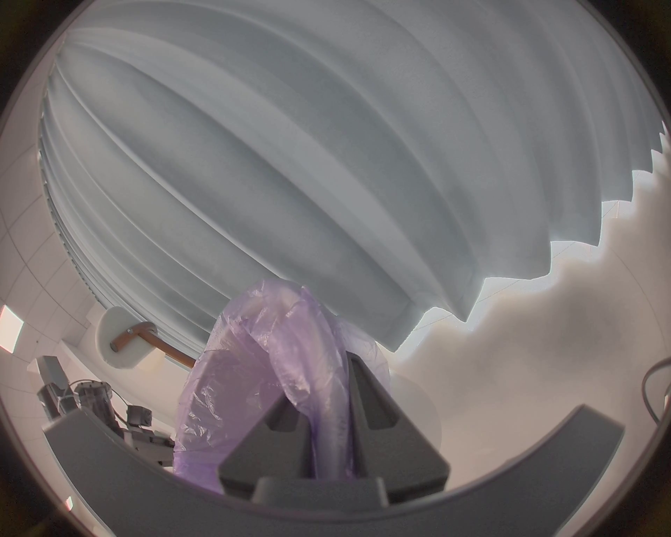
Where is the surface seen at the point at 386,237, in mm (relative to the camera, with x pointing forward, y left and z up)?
(313, -92, 56)

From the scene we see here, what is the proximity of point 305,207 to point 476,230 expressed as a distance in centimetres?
34.0

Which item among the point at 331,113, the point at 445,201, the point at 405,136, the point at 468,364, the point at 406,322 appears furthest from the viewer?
the point at 406,322

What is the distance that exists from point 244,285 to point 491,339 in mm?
614

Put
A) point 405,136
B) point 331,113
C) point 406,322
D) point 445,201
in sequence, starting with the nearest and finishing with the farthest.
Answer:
1. point 331,113
2. point 405,136
3. point 445,201
4. point 406,322

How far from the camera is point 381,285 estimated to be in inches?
16.10

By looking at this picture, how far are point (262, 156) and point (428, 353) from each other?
594 mm

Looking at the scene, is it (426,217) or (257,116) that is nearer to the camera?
(257,116)

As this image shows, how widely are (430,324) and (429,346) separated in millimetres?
68

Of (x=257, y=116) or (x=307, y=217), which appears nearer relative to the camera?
(x=257, y=116)

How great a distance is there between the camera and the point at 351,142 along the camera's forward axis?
0.194m

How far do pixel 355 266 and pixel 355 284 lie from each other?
41 millimetres

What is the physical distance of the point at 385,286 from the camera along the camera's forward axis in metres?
0.414

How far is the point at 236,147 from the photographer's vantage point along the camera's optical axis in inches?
10.26

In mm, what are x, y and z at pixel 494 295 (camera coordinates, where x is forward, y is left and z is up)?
(367, -410, -68)

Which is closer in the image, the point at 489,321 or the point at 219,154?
the point at 219,154

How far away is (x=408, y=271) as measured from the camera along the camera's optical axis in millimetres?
384

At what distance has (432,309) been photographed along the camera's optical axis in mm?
486

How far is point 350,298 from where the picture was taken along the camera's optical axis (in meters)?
0.389

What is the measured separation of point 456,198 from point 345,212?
20.1cm

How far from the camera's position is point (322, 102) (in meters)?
0.174

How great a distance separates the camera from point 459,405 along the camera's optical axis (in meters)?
0.288

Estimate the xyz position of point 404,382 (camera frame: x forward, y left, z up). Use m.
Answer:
(0.430, -0.192, -0.313)
